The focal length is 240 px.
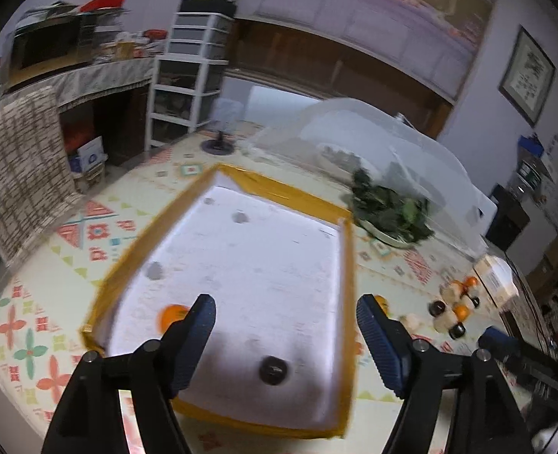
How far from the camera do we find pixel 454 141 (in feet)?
3.84

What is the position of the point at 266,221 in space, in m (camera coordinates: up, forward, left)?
(0.008, 0.342, 0.018)

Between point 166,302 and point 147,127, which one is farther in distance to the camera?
point 147,127

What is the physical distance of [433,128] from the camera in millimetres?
1215

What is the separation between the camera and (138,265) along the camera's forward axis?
8.22 inches

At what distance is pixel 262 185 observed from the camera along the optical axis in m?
0.36

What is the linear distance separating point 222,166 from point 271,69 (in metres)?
1.39

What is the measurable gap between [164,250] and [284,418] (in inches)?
8.50

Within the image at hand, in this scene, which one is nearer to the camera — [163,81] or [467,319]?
[467,319]

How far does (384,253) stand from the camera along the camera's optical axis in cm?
37.8

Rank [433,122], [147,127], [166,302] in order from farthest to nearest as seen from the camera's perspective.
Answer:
[147,127]
[433,122]
[166,302]

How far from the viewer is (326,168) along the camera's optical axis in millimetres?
516

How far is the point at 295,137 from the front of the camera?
20.29 inches

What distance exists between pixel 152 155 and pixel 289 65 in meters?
1.33

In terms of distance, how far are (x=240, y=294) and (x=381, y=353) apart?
0.18 meters

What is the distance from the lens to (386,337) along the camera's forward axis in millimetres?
76

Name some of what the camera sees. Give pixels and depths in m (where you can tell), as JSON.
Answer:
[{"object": "yellow-rimmed tray", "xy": [347, 282], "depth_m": 0.266}, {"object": "mesh cover", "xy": [384, 140]}, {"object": "fan", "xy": [220, 129], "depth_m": 0.440}]

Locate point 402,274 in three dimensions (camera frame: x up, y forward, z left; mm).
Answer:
(-78, 351, -209)
